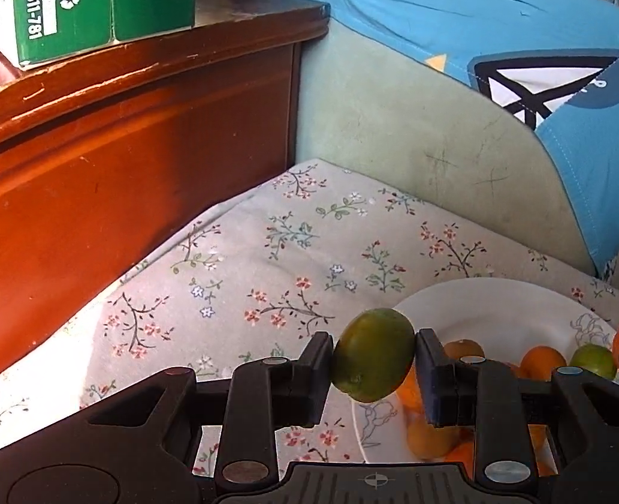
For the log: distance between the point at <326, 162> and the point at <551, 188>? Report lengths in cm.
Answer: Looks like 21.6 cm.
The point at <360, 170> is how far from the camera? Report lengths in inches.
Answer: It's roughly 16.8 in from the lens.
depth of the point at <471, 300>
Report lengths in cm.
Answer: 29.7 cm, roughly.
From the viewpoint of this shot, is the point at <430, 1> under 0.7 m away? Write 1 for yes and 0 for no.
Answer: 1
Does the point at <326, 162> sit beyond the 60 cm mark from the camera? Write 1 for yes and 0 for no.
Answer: 0
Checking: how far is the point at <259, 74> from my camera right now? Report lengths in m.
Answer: The point at <259, 74> sits about 0.352 m away.
